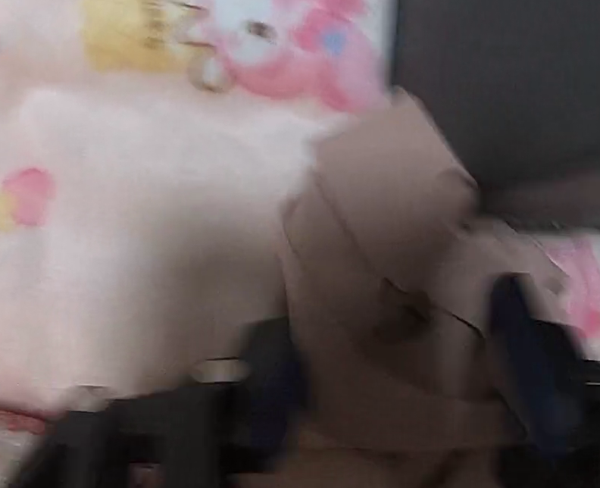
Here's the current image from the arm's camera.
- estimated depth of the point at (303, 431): 14 centimetres.
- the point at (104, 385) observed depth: 13 centimetres.
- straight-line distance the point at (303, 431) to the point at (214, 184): 8 centimetres.
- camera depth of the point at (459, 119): 12 centimetres.
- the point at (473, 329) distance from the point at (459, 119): 6 centimetres.
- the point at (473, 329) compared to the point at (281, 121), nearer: The point at (473, 329).
